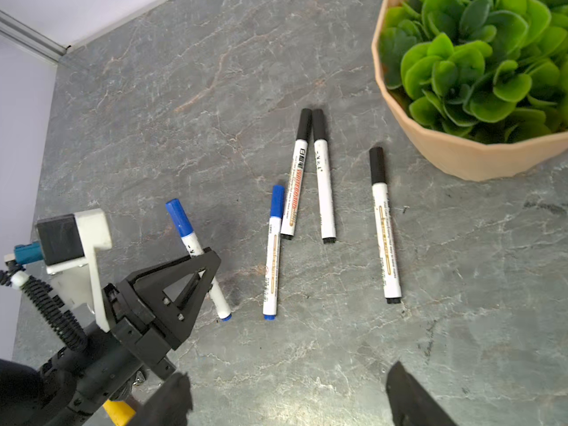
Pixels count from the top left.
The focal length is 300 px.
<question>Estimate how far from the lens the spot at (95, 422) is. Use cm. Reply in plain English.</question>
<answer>The camera depth at the spot at (95, 422) is 44.0cm.</answer>
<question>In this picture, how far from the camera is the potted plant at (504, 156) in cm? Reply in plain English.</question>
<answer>The distance between the lens and the potted plant at (504, 156) is 15.1cm.</answer>
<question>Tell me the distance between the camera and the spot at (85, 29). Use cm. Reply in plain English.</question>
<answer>The spot at (85, 29) has a depth from the camera of 64.1cm.</answer>
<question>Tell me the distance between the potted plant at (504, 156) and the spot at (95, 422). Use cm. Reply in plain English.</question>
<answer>The vector from the potted plant at (504, 156) to the spot at (95, 422) has a length of 58.0cm.</answer>
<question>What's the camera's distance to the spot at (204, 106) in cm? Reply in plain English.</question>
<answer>The distance from the camera to the spot at (204, 106) is 42.6cm.</answer>
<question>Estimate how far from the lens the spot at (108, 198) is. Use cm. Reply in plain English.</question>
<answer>The range from the camera to the spot at (108, 198) is 50.7cm.</answer>
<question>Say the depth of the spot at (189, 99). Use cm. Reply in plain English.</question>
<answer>The camera sees the spot at (189, 99) at a depth of 44.4cm.</answer>
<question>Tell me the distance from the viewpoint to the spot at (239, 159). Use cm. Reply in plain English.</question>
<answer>The picture puts the spot at (239, 159) at a depth of 37.9cm.</answer>
